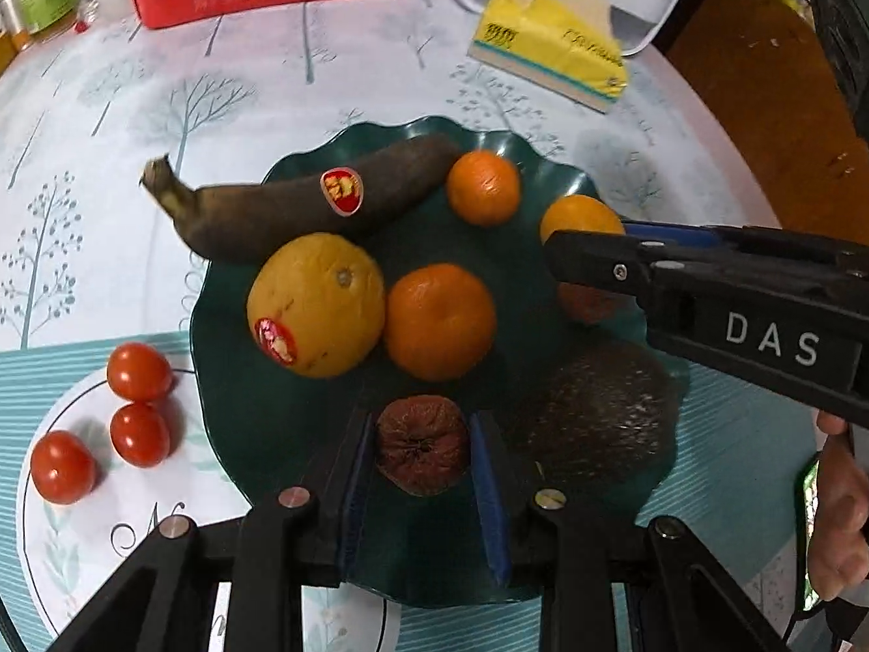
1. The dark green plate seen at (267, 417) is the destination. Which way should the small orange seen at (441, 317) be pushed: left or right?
left
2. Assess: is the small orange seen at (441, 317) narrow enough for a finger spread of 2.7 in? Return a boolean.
true
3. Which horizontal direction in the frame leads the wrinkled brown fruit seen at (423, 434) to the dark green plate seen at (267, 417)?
left
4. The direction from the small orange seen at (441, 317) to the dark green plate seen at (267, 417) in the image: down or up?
down
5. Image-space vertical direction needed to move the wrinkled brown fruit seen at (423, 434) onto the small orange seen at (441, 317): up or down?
up
